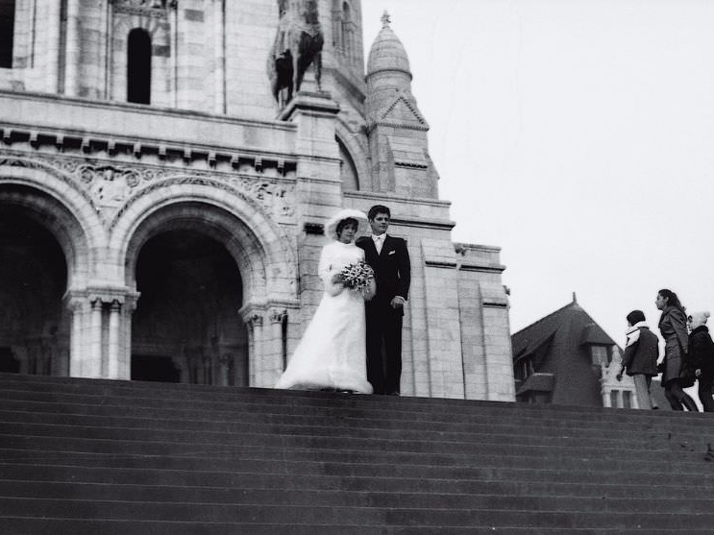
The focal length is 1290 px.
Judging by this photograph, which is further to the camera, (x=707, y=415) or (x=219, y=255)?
(x=219, y=255)

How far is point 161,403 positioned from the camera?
1552 centimetres

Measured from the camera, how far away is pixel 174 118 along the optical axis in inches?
1048

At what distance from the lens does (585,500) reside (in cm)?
1406

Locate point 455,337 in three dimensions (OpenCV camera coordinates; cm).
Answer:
(222, 159, 2916)

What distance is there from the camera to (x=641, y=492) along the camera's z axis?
1460 cm

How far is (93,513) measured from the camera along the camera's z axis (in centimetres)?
1176

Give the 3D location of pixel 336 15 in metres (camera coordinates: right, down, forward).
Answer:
(-0.62, -7.80, 39.84)

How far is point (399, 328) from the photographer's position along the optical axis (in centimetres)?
1711

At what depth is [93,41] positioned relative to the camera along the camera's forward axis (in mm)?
32091

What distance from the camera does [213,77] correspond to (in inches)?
1270

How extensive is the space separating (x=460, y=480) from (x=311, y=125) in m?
14.6

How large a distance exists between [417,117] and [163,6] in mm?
9751

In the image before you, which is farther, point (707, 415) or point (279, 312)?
point (279, 312)

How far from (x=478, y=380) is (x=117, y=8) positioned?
13.2 m

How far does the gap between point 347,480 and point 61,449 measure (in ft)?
9.91

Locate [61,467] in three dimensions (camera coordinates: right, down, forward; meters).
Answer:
(-2.95, 2.00, 12.84)

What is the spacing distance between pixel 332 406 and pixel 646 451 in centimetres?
398

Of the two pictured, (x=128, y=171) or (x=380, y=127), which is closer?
(x=128, y=171)

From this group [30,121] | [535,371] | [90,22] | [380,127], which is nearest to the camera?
[30,121]

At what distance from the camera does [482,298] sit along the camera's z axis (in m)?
32.1

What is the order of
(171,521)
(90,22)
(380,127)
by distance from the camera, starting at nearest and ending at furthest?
(171,521)
(90,22)
(380,127)

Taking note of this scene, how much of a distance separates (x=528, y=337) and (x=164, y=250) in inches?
1257
